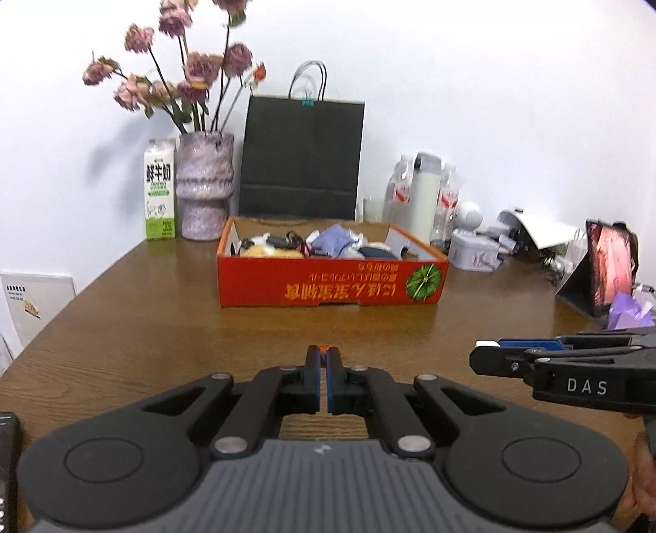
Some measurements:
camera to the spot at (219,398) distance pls roughly 79 millimeters
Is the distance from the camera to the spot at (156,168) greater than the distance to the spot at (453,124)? no
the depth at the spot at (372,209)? roughly 704 millimeters
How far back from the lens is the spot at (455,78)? roughly 682 millimeters
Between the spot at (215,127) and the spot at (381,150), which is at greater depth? the spot at (381,150)
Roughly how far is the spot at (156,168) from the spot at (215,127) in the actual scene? roughly 163 millimeters
